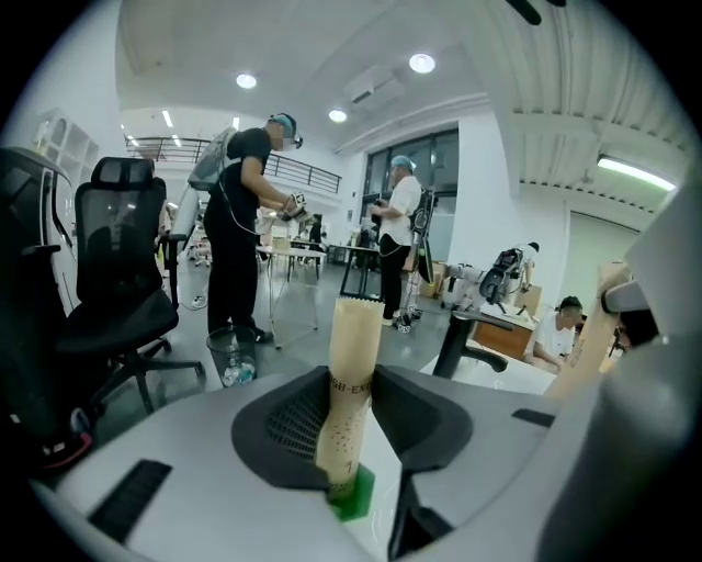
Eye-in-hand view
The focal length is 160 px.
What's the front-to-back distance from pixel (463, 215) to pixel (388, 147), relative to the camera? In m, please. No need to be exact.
1.6 m, approximately.

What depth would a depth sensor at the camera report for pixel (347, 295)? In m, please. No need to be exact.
I'd estimate 2.5 m.

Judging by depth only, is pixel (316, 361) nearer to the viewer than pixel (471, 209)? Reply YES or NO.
YES

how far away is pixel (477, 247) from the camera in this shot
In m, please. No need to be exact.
The depth is 2.9 m.

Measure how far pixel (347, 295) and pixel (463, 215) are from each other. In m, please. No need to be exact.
3.0 m or so.

